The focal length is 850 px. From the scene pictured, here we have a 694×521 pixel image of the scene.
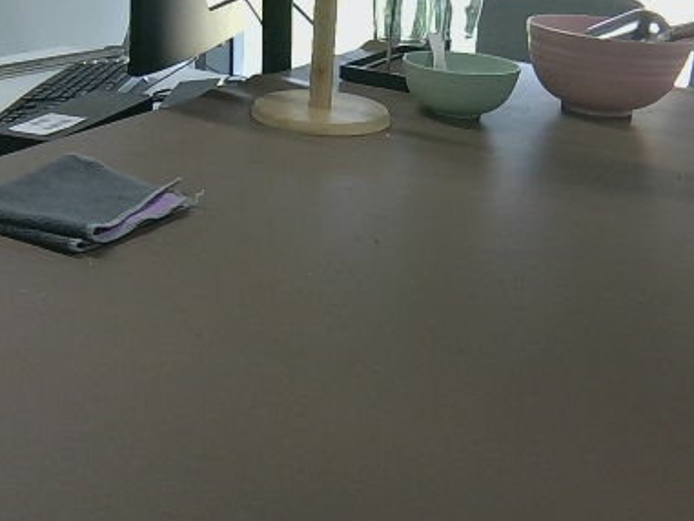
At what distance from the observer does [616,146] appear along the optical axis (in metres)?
0.886

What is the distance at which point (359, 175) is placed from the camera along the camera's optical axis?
74.1 centimetres

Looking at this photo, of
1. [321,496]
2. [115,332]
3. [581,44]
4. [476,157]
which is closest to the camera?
[321,496]

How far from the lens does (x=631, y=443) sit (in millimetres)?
399

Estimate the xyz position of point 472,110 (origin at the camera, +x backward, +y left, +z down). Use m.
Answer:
(-0.925, -0.138, -0.166)

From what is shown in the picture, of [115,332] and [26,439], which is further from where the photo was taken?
[115,332]

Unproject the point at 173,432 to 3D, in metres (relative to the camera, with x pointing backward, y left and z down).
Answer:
(-0.385, 0.078, 0.077)

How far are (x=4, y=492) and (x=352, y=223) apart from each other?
34.5 cm

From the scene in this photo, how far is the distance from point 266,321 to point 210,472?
5.38 inches

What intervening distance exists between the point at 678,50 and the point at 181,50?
1.866 ft

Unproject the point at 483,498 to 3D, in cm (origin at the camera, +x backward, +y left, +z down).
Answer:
(-35.7, -5.7, 9.9)

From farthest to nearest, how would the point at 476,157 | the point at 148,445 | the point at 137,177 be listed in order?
the point at 476,157 > the point at 137,177 > the point at 148,445

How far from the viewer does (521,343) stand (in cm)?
48.0

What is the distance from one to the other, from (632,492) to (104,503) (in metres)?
0.220

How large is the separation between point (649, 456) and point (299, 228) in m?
0.305

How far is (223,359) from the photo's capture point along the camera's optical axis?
444mm

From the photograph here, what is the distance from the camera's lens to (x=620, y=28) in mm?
1008

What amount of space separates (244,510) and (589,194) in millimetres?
493

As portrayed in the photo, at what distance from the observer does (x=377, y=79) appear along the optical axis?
42.33 inches

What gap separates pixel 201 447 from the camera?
37.7 cm

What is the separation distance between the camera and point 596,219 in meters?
0.678

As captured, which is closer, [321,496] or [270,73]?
[321,496]
